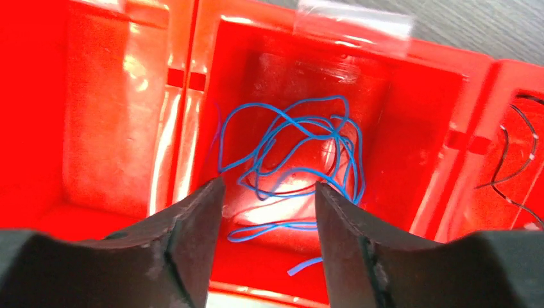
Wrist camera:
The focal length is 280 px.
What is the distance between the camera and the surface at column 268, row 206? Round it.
Maybe 21 centimetres.

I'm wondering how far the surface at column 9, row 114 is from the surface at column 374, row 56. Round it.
Roughly 19 centimetres.

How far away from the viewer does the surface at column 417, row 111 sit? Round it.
Estimated at 14 centimetres.

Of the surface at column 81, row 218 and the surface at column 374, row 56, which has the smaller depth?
The surface at column 374, row 56 is closer to the camera.

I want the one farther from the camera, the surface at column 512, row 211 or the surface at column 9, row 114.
The surface at column 512, row 211 is further away.

